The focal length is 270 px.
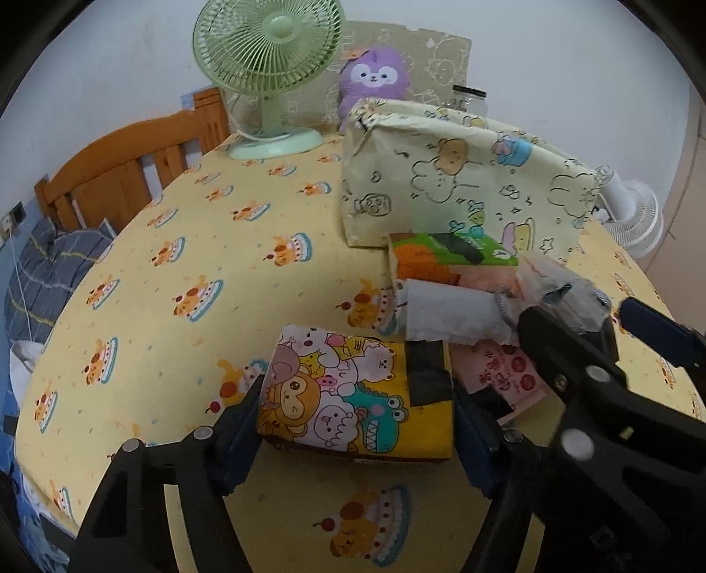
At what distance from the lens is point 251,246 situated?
0.20 meters

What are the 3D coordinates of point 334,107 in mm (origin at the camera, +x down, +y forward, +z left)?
(-454, 493, 50)

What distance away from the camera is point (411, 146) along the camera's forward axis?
13.2cm

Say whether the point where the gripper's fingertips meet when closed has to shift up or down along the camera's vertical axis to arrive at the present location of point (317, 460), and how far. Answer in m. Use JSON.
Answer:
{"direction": "down", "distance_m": 0.029}

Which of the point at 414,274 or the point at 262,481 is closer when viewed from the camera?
the point at 262,481

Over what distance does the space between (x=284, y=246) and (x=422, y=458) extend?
0.17 metres

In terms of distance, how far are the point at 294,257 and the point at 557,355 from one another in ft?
0.56

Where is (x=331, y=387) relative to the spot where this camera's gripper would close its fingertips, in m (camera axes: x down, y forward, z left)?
(-0.005, -0.032, 0.009)

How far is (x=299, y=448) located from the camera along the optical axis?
0.294ft

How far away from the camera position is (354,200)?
16.4 centimetres

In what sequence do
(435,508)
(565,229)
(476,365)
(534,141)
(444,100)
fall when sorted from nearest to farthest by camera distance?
1. (435,508)
2. (476,365)
3. (565,229)
4. (534,141)
5. (444,100)

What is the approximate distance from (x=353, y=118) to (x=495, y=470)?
169mm

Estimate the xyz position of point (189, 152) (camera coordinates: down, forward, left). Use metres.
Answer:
(-0.405, 0.520, 0.435)

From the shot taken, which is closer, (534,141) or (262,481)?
(262,481)

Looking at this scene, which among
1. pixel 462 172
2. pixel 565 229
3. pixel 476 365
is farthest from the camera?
pixel 565 229

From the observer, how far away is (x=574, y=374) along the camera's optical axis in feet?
0.19

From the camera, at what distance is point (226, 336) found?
14.1 cm

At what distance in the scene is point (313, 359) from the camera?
10.6 centimetres

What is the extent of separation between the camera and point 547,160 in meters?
0.12

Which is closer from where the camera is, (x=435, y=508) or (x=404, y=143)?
(x=435, y=508)

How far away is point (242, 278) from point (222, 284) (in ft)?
0.05

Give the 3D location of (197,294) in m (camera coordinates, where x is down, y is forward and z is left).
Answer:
(-0.009, 0.162, 0.108)

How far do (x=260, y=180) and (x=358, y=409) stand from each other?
0.30 metres

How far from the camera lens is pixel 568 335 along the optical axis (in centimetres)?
6.5

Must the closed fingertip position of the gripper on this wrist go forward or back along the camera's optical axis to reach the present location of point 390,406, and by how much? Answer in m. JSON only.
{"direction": "back", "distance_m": 0.038}

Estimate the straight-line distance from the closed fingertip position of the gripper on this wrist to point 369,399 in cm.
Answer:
3.6

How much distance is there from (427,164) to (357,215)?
2.25 inches
